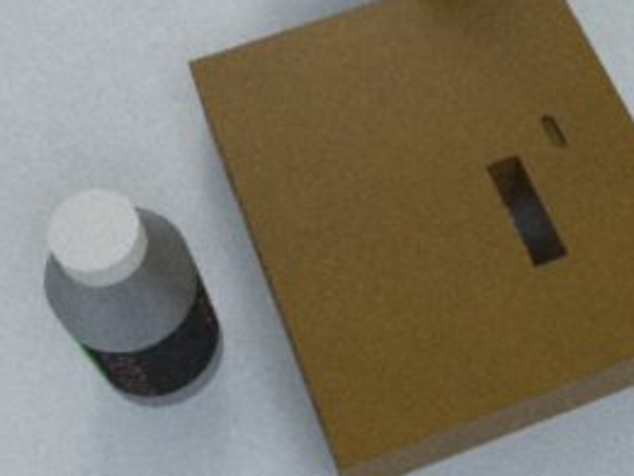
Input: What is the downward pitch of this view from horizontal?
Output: 64 deg
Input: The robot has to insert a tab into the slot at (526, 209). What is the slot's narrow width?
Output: 0.6 inches
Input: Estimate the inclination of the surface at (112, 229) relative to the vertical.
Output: 90 deg
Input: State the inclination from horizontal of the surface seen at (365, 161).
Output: 0 deg
